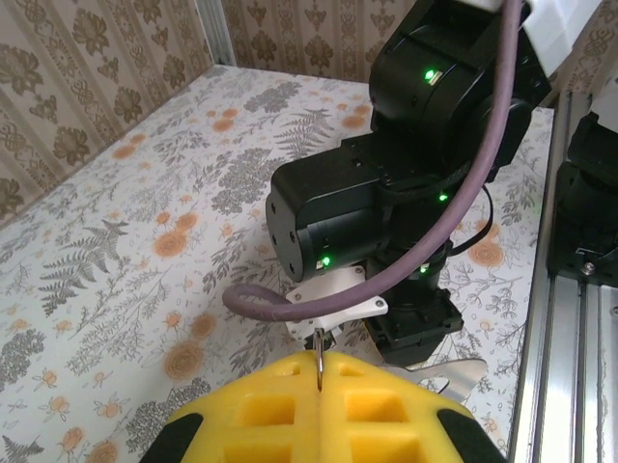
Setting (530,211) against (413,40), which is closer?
(413,40)

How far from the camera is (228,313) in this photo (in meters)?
0.424

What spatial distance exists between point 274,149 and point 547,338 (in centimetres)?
45.8

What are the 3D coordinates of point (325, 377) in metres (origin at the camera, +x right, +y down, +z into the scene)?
(0.003, 0.029, 0.076)

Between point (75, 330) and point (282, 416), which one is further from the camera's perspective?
point (75, 330)

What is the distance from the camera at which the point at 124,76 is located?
717 millimetres

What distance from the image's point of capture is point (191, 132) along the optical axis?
0.686 m

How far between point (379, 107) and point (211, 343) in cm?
30.1

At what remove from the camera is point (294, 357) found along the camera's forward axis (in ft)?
0.281

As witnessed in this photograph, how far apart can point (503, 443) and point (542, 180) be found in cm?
35.4

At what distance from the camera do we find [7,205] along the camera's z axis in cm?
59.5

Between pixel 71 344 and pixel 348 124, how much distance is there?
512 mm

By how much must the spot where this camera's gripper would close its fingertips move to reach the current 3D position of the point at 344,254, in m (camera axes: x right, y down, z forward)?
(0.016, -0.022, 0.120)

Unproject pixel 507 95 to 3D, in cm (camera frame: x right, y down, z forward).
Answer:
(8.5, -5.9, 16.2)

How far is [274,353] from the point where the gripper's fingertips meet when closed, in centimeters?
30.9

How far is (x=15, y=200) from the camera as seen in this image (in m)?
0.603

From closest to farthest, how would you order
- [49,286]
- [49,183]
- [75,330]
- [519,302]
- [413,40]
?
1. [413,40]
2. [519,302]
3. [75,330]
4. [49,286]
5. [49,183]

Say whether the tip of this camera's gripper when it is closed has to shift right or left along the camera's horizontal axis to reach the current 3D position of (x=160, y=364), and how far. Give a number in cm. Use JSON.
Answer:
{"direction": "left", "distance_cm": 16.0}

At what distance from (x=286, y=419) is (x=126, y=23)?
826 mm

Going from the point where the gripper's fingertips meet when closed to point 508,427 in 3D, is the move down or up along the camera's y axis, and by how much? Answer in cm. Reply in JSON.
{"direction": "down", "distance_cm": 13.4}

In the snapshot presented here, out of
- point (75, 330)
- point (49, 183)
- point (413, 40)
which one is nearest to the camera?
point (413, 40)

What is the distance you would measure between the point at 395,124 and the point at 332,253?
0.085m

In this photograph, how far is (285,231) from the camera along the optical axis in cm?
21.6

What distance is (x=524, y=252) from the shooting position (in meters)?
0.438

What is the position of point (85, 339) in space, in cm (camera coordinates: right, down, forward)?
(-25.6, 12.1, 42.1)

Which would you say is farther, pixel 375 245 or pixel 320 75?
pixel 320 75

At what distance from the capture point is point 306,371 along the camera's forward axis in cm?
7.9
